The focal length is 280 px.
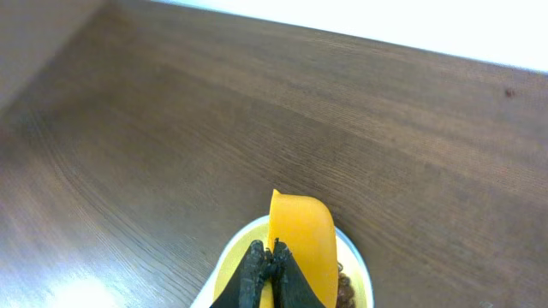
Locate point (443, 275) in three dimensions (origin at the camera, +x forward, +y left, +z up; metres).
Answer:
(0.245, -0.152, -0.108)

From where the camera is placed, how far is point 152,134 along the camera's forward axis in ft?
1.472

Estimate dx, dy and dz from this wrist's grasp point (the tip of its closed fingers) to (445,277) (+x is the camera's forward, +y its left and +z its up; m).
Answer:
(0.149, -0.154, -0.075)

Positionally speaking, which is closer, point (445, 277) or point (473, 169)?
point (445, 277)

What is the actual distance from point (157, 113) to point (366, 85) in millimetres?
335

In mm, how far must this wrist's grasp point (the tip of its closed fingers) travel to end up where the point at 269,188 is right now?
244

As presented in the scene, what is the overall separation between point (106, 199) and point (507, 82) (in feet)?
1.782

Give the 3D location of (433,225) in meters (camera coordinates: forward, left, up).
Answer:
(0.264, -0.155, -0.069)

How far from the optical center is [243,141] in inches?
15.11

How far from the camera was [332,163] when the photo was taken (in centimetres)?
32.6

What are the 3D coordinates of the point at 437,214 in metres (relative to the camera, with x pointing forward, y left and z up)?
(0.267, -0.161, -0.059)

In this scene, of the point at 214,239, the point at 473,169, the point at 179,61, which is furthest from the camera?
the point at 179,61

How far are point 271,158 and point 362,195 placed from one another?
121mm

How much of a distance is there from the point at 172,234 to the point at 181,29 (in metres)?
0.416

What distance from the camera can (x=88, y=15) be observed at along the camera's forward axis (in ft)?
2.357

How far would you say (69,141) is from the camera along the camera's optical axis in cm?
51.6

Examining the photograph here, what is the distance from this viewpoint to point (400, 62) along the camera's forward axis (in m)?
0.357

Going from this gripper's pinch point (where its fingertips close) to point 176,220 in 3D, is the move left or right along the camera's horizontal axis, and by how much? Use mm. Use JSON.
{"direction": "left", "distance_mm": 123}

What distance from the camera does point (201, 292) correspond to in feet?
0.941

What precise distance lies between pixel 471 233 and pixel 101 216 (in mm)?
461

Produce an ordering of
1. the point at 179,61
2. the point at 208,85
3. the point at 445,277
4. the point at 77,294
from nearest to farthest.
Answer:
the point at 445,277 < the point at 77,294 < the point at 208,85 < the point at 179,61

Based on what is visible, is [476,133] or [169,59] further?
[169,59]

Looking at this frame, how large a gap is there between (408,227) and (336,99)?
0.583 ft

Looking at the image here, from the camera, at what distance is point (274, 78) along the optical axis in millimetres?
418

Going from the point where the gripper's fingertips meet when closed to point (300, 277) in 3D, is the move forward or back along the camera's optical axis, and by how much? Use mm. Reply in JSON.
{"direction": "back", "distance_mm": 28}

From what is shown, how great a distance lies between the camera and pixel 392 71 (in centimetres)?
35.6
